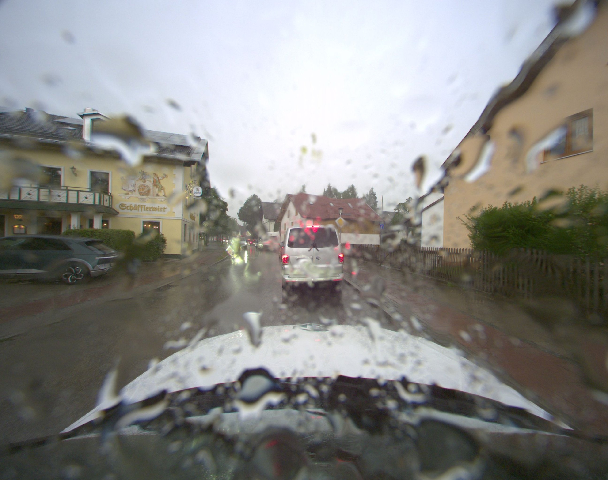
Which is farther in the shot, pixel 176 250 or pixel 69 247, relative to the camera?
pixel 176 250

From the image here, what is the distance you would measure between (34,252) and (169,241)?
814 centimetres

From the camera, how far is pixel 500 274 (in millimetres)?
5111

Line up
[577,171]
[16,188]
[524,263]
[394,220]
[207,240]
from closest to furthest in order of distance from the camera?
1. [524,263]
2. [577,171]
3. [16,188]
4. [394,220]
5. [207,240]

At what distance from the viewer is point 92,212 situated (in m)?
12.9

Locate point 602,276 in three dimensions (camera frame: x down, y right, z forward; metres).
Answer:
(0.57, 4.51, 3.49)

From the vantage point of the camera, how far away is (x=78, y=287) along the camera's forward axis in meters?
7.40

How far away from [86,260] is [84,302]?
114 inches

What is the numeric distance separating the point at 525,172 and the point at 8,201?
76.9 feet

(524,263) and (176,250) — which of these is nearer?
(524,263)

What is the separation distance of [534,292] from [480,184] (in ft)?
21.3

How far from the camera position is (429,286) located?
21.9 feet

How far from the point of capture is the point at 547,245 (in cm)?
428

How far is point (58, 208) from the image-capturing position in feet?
40.4

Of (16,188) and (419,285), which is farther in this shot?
(16,188)

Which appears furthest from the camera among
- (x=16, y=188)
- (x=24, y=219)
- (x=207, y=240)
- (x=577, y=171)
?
(x=207, y=240)

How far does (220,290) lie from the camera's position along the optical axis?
276 inches

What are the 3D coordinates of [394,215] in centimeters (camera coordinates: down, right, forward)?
(-300, 1145, 3012)

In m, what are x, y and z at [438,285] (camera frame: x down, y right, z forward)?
(1.35, 3.79, 6.60)

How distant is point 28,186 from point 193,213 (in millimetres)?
10020

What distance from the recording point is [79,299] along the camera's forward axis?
6.21 metres

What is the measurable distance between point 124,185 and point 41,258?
8.87m

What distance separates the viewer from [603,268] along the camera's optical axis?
3.46 metres
